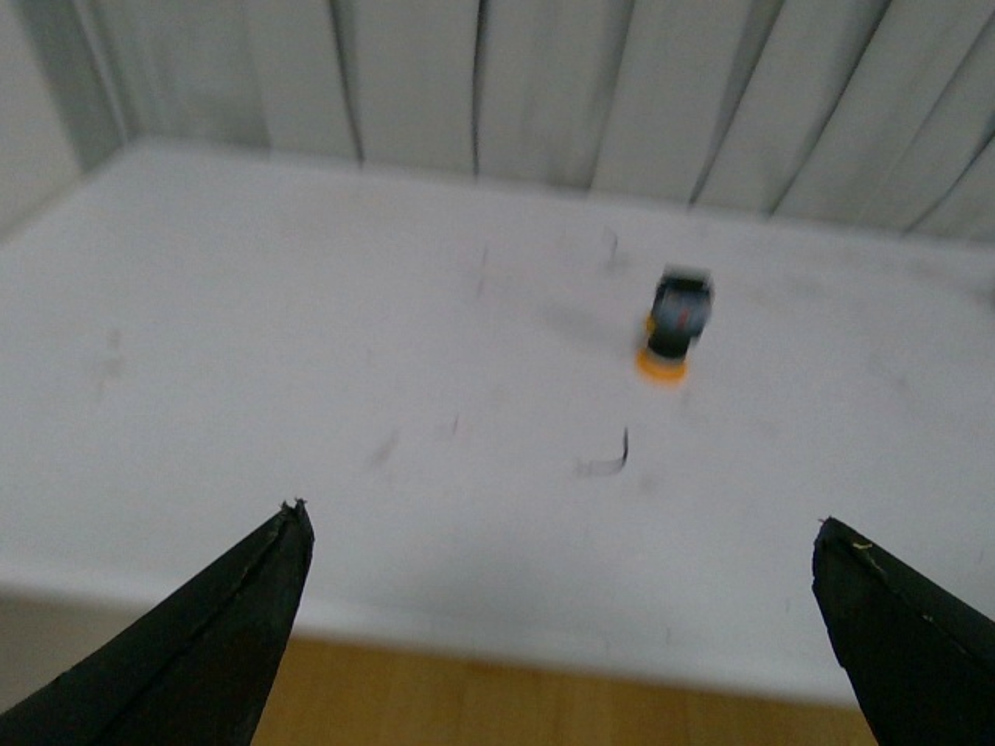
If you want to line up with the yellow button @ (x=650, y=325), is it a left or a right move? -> Right.
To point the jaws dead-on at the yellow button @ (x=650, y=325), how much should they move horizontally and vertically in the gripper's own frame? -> Right: 9.7cm, down: 11.3cm.
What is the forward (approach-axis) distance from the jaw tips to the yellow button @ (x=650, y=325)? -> 31.6cm.
